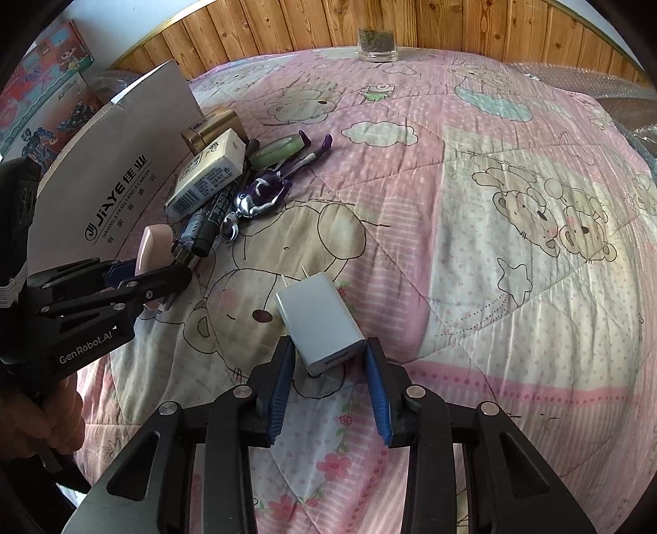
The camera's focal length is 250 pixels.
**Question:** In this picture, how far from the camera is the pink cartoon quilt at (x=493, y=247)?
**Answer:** ~5.3 in

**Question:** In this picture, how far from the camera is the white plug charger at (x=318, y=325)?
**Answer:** ~4.6 in

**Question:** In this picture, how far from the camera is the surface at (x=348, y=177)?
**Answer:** ~7.0 in

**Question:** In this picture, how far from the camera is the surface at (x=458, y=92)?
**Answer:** ~8.8 in

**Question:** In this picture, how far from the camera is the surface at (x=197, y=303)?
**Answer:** ~6.1 in

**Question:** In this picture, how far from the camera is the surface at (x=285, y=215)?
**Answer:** ~6.8 in

